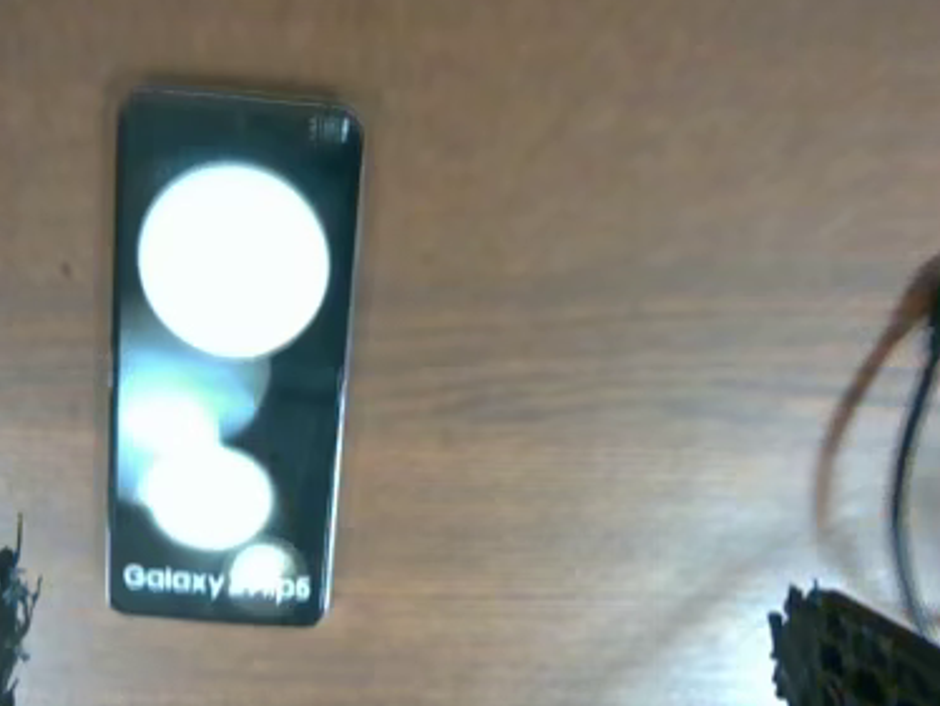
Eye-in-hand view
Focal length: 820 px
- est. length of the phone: 165 mm
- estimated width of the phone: 71 mm
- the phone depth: 238 mm
